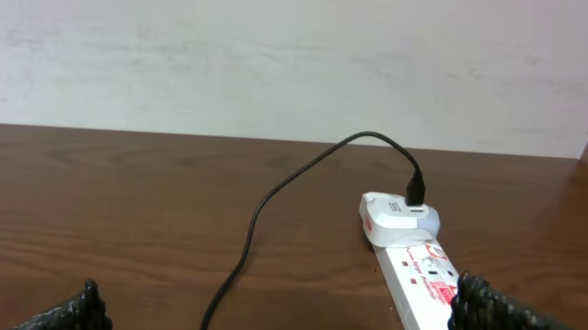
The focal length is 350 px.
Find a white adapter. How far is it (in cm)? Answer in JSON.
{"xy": [401, 226], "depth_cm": 32.9}
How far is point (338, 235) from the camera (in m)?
0.39
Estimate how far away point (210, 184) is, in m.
0.47
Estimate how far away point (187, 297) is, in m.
0.30
